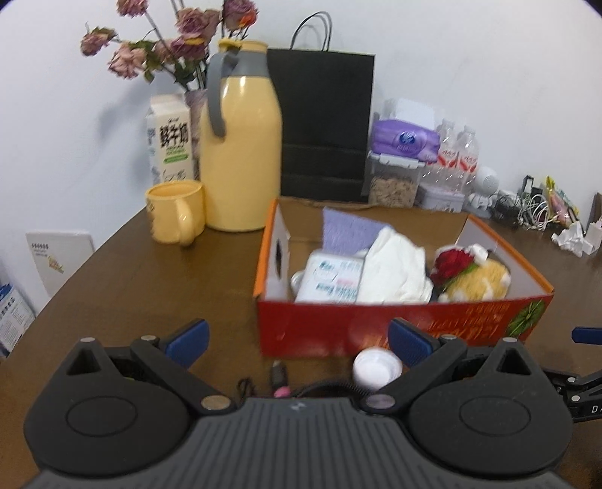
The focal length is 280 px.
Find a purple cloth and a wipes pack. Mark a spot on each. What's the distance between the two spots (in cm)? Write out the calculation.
Purple cloth: pixel (349, 230), depth ≈ 33.2 cm
Wipes pack: pixel (330, 280), depth ≈ 25.8 cm
Offset in the image plane ≈ 6.1 cm
Depth offset = 33.2 − 25.8 = 7.4 cm
Total distance = √(offset in the image plane² + depth offset²) = √(6.1² + 7.4²) = 9.6 cm
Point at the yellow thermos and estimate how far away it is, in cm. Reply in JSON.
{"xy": [245, 151], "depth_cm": 39.8}
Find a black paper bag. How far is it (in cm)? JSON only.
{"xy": [323, 124], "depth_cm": 51.0}
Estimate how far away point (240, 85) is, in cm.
35.9
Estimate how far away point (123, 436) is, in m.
0.040
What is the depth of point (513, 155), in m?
0.611
